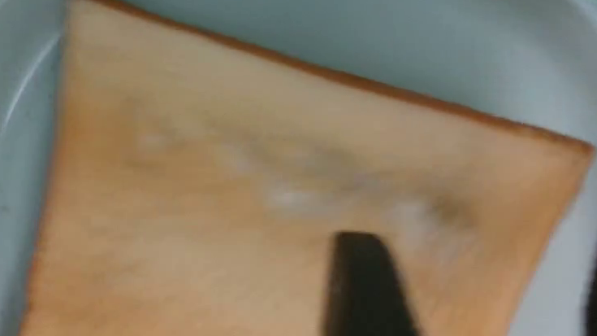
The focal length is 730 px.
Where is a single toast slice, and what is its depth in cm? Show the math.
Position in the image: (248, 193)
Opposite edges: (46, 190), (535, 270)
Size in the image = √((535 - 46)² + (270 - 190)²) = 496 px
Real size ≈ 11.4 cm
Depth = focal length × real size / size in the image = 730 × 11.4 / 496 = 16.8 cm
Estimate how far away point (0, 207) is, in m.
0.209
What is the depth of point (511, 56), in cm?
16.6
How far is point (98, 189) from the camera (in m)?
0.180
